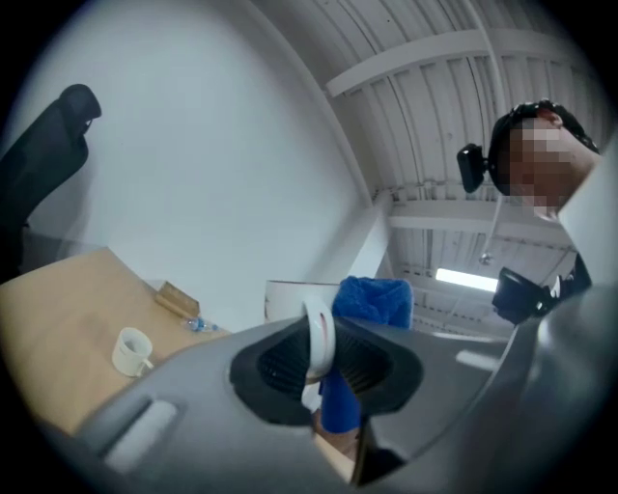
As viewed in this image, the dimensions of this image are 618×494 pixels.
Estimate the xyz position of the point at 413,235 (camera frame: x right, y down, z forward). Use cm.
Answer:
(155.8, -15.4, 201.3)

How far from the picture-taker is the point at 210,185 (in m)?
0.656

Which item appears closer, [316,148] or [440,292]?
[316,148]

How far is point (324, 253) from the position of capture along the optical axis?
1.323 meters

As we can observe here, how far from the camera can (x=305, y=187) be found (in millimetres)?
1084

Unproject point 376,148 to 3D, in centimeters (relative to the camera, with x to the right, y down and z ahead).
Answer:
(69.3, -109.1, 137.2)

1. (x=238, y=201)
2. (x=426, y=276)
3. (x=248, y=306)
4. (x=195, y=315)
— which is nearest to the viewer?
(x=195, y=315)

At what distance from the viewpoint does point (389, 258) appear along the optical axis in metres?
2.202

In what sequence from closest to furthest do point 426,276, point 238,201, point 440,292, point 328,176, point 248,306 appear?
point 238,201 → point 248,306 → point 328,176 → point 440,292 → point 426,276

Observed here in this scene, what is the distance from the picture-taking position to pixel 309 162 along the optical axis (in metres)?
1.070

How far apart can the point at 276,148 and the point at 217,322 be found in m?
1.214

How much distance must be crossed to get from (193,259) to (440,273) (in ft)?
7.808

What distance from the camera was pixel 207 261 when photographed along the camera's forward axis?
0.701 metres

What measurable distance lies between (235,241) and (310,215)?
1.982 ft

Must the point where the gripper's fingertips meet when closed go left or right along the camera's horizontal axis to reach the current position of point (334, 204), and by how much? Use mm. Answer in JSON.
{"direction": "right", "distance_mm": 186}

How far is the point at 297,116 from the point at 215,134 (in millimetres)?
659

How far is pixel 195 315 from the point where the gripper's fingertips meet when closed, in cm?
81.6

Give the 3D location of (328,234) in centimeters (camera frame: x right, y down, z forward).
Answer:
(13.7, -9.9, 132.4)

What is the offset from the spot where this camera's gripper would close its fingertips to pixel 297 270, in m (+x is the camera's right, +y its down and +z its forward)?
(-0.134, 0.145, 1.026)

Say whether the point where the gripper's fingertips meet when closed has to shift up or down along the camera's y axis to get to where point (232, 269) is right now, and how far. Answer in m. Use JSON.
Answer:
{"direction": "down", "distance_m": 0.091}

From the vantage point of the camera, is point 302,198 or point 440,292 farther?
point 440,292

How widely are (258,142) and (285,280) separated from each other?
97.7cm

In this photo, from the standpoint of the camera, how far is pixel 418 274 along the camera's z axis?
259.4 cm

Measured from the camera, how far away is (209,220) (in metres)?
0.683

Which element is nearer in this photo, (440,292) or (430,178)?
(430,178)

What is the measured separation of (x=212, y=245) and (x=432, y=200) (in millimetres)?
2160

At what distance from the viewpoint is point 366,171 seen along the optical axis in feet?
4.648
